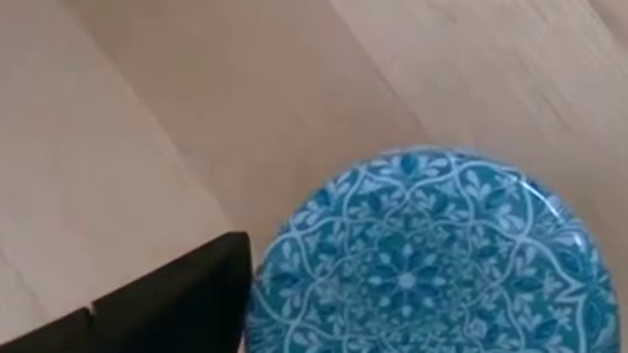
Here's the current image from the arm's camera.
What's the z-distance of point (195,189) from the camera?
13.6 centimeters.
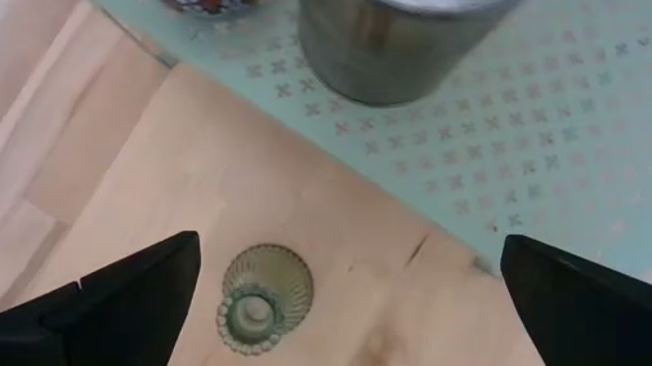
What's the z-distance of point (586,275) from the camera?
8.2 centimeters.
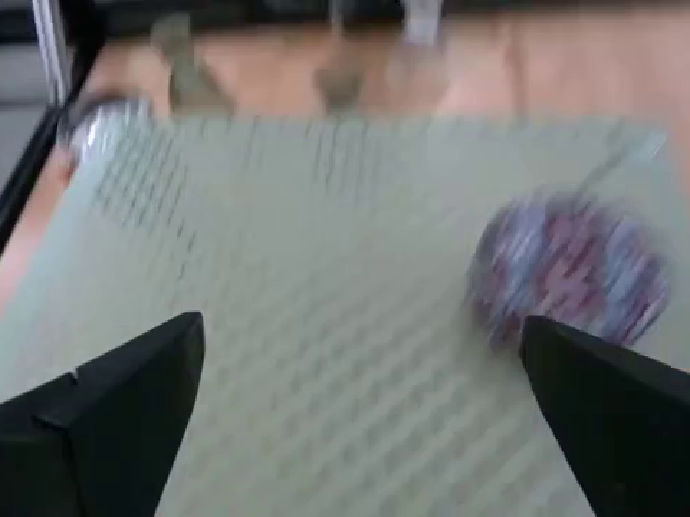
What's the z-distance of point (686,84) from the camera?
44.3 centimeters.
